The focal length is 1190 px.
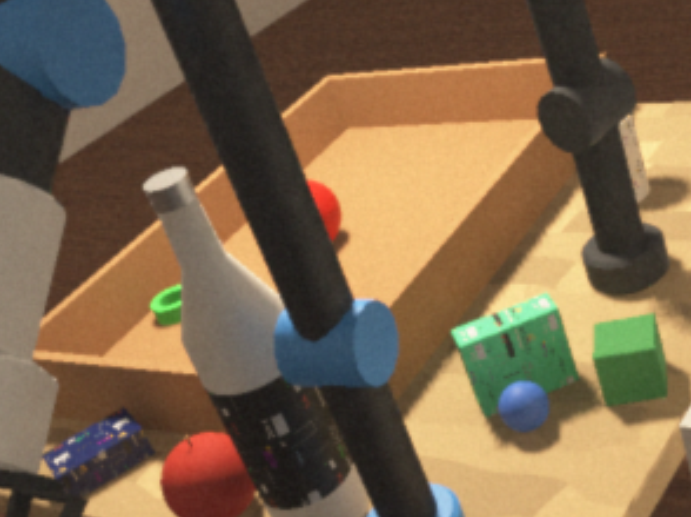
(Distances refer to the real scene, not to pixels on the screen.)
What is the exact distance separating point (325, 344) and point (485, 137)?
737 mm

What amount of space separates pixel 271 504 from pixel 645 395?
298mm

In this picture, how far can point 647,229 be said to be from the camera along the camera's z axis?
1058 mm

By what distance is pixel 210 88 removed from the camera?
668mm

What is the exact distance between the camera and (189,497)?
923 millimetres

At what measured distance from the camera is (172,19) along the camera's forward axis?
653 mm

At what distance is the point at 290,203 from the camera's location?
702mm

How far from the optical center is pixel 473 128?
1463mm

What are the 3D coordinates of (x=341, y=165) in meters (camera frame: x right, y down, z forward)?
(-0.004, -0.115, 1.499)

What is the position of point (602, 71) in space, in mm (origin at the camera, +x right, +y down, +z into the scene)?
(211, -154, 973)

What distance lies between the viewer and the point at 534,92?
1403mm

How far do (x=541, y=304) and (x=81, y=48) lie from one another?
0.49 m

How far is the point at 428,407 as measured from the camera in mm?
1000

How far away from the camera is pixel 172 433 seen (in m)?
1.10

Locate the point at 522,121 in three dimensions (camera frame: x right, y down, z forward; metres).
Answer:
(0.214, -0.166, 1.432)

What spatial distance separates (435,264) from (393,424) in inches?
12.18
